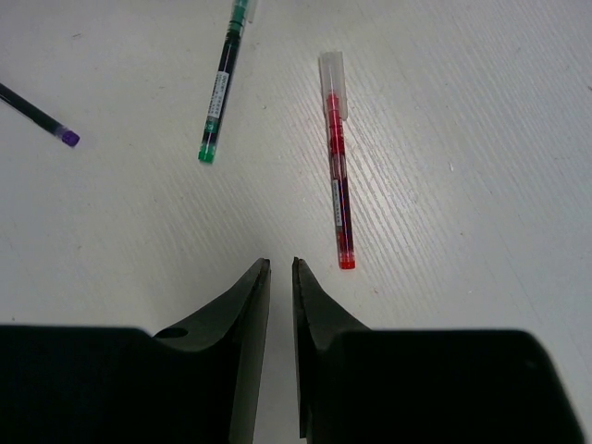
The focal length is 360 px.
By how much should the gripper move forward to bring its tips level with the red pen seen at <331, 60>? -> Roughly 15.2 centimetres ahead of the tips.
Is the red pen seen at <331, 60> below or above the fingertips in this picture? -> The red pen seen at <331, 60> appears above the fingertips in the picture.
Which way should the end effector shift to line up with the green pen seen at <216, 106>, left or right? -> That's left.
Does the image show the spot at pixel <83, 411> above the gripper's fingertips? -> No.
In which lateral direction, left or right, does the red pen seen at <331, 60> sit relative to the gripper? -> Confirmed: right.
